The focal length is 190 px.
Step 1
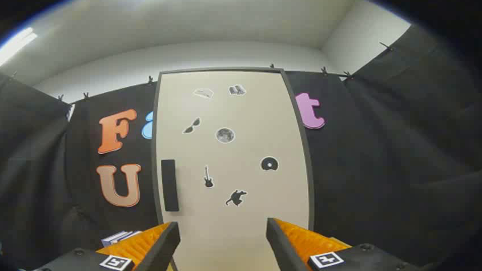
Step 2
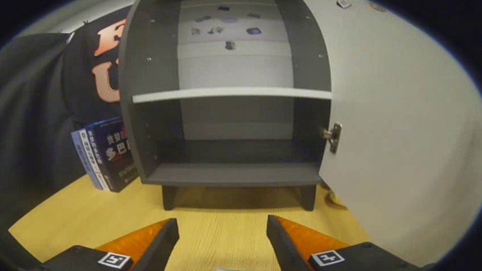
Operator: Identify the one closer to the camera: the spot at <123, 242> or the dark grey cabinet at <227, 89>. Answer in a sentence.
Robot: Between the dark grey cabinet at <227, 89> and the spot at <123, 242>, the nearer to the camera turns out to be the spot at <123, 242>.
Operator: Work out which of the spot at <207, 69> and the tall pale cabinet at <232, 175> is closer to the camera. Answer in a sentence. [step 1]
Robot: Between the tall pale cabinet at <232, 175> and the spot at <207, 69>, the nearer to the camera turns out to be the tall pale cabinet at <232, 175>.
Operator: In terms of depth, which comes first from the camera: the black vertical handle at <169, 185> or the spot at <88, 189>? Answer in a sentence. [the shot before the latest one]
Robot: Comparing how far the black vertical handle at <169, 185> and the spot at <88, 189> are from the camera, the nearer is the black vertical handle at <169, 185>.
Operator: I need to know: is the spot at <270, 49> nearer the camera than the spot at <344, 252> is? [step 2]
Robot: no
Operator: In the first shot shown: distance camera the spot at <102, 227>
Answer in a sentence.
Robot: From the lens, the spot at <102, 227> is about 67.8 cm away.
